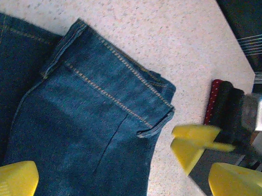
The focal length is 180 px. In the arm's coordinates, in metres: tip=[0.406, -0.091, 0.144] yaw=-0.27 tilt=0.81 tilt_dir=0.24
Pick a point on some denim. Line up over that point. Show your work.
Denim: at (89, 125)
Spot straight below the gripper: (51, 133)
Gap right in the picture ~ 0.042 m
Gap up in the picture ~ 0.003 m
Picture right, in the arm's axes = (cos(yaw), sin(yaw)) = (cos(-0.27), sin(-0.27)) = (0.964, -0.267)
Picture up, in the arm's axes = (-sin(yaw), cos(yaw)) = (0.267, 0.964)
Move = gap right * picture right + gap up * picture up = 0.042 * (0.964, -0.267) + 0.003 * (0.267, 0.964) = (0.041, -0.008) m
New position = tip + move = (0.406, -0.091) + (0.041, -0.008) = (0.447, -0.099) m
Length of the move = sqrt(0.041**2 + (-0.008)**2) = 0.042 m
Lined up already (within 0.02 m)? 0.042 >= 0.02, so no
